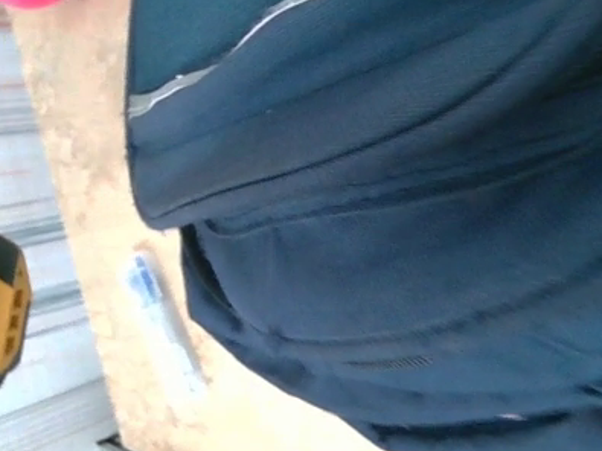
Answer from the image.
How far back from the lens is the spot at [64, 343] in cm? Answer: 68 centimetres
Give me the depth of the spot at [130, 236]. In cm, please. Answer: 51 centimetres
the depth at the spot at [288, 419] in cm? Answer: 40 centimetres
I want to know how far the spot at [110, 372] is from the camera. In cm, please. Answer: 62 centimetres
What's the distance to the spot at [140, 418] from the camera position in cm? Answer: 59 centimetres
